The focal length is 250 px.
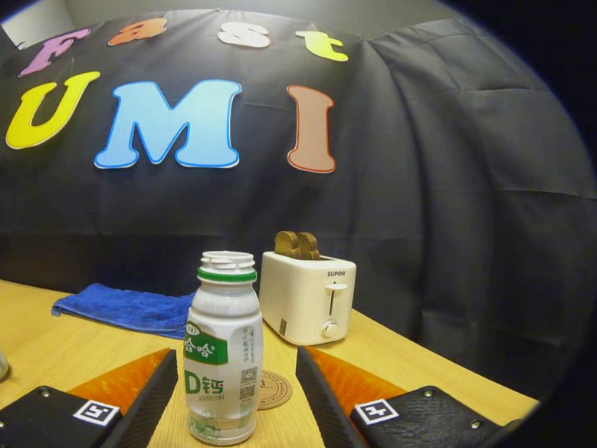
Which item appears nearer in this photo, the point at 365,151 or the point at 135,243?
the point at 135,243

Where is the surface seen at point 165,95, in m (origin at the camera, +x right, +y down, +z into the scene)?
(-0.315, -0.401, 0.495)

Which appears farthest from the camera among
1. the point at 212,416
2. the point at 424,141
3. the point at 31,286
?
the point at 424,141

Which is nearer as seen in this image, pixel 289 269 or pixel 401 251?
pixel 289 269

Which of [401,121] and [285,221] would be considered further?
[401,121]

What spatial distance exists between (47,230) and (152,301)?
1.198ft

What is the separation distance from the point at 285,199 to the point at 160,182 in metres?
0.30

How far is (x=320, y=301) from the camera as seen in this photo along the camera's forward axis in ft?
1.23

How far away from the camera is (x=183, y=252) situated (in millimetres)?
507

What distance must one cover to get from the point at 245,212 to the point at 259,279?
18.4 centimetres

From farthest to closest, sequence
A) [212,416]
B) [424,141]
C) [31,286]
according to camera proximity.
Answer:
[424,141], [31,286], [212,416]

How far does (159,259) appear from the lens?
19.20 inches

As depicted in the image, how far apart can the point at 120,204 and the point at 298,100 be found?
572 millimetres

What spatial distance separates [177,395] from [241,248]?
398mm

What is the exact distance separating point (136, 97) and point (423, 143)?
84.7 cm

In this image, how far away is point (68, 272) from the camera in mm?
398

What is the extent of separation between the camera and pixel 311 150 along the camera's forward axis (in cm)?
63.7

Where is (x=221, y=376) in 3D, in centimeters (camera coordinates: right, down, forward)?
(-4.3, 11.1, 12.3)

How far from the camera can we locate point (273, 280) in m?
0.45

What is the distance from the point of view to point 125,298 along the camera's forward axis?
41.4 cm

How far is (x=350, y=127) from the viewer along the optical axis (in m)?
0.69

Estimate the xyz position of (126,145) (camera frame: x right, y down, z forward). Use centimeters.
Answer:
(-39.0, -22.9, 44.9)

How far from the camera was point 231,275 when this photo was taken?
139 millimetres
